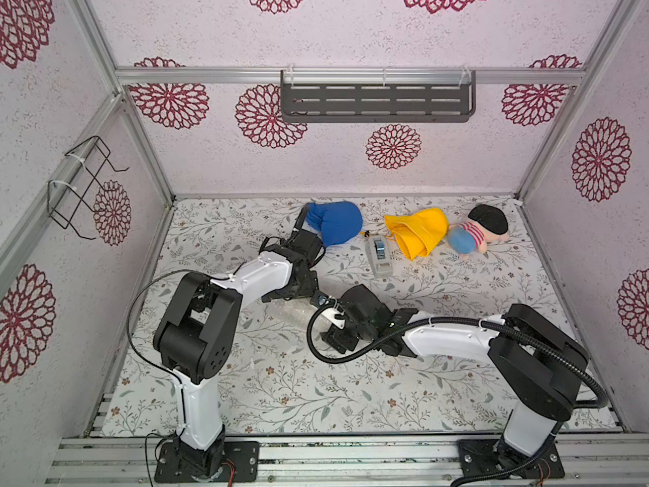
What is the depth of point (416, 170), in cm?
122.1
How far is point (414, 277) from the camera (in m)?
1.04
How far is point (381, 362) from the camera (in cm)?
89.1
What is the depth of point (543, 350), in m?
0.51
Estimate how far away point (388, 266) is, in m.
1.02
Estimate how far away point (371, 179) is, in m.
1.24
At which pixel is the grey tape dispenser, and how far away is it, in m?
(380, 245), 1.040 m
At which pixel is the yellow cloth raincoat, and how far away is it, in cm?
(417, 232), 104.5 cm
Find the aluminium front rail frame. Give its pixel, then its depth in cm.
(289, 461), 77.2 cm
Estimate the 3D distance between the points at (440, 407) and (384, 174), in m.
0.71
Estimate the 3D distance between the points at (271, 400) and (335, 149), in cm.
71.8
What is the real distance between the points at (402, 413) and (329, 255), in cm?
45.6
